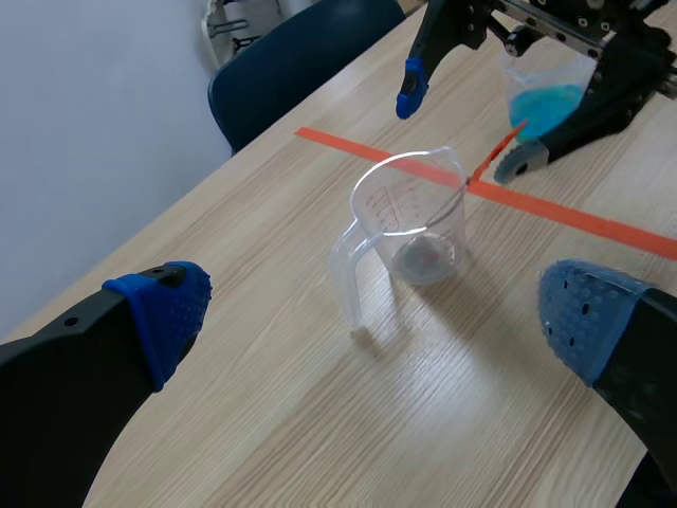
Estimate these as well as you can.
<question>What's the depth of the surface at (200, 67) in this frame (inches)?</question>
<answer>79</answer>
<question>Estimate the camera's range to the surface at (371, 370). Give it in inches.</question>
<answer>13</answer>
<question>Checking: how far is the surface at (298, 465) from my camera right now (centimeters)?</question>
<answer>31</answer>
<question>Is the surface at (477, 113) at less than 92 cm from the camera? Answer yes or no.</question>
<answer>Yes</answer>
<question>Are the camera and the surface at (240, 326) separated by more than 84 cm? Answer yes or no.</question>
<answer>No</answer>
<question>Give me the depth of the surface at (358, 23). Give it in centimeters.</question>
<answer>77</answer>
